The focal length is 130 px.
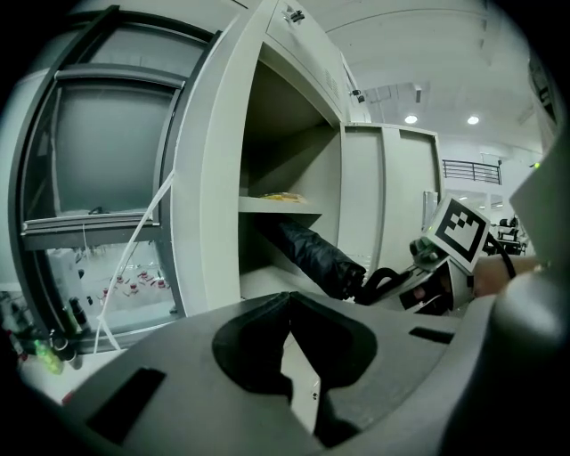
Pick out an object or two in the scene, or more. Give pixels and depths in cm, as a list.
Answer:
- umbrella [312,253]: 19.9 cm

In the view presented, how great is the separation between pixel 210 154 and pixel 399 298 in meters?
0.22

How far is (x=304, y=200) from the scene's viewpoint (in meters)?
0.36

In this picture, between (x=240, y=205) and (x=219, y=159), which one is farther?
(x=240, y=205)

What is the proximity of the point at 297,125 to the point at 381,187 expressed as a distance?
0.27 meters

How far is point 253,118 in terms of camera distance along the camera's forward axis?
0.968 ft

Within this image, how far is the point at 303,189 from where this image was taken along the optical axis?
37.2cm

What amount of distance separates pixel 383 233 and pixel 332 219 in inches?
4.84

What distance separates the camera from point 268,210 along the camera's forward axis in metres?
0.20

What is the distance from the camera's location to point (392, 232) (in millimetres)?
253

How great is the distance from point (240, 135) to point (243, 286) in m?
0.34

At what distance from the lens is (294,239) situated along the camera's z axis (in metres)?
0.22

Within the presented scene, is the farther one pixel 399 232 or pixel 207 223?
pixel 399 232

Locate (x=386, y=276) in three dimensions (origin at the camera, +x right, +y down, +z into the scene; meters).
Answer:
(0.138, 0.069, 0.153)

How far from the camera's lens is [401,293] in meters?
0.11

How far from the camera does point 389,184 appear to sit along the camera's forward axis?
24.7 centimetres

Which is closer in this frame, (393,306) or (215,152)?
(215,152)

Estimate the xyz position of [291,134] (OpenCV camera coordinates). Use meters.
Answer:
(0.020, -0.293, 0.380)
